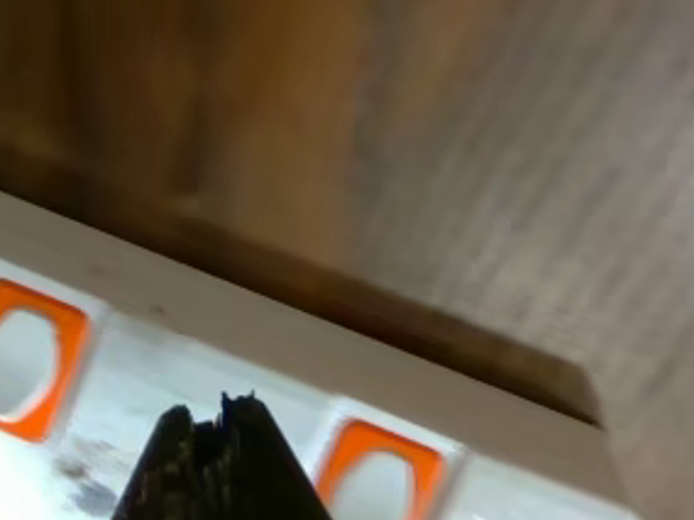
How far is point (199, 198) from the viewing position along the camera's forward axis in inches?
4.83

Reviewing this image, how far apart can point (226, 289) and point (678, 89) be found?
6.9 cm

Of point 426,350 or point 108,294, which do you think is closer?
point 108,294

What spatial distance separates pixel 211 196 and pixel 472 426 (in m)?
0.05

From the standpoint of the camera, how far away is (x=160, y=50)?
11.1 cm

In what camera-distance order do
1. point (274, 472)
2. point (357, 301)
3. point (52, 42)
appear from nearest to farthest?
1. point (274, 472)
2. point (52, 42)
3. point (357, 301)

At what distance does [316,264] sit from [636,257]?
0.05m

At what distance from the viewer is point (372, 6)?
0.11m

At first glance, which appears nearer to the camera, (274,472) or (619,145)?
(274,472)

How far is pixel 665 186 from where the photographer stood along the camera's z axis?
12.1 cm

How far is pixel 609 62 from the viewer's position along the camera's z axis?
111mm

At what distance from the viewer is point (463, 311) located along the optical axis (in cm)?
13.2

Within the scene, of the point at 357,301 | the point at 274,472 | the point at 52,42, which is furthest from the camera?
the point at 357,301

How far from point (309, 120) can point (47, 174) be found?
4.3cm

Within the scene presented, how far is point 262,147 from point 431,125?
0.080ft

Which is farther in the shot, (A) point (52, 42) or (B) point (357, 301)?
(B) point (357, 301)

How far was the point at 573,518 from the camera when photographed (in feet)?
0.41

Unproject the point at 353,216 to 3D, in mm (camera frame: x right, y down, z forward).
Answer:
(1, -7, 124)

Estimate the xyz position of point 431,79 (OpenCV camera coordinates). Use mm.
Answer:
(11, -25, 113)

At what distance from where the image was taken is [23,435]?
11.4 cm

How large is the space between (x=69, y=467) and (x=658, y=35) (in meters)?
0.10

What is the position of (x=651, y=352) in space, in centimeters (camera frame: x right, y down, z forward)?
(4.5, 1.4, 13.5)

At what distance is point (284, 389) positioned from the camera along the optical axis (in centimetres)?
11.6
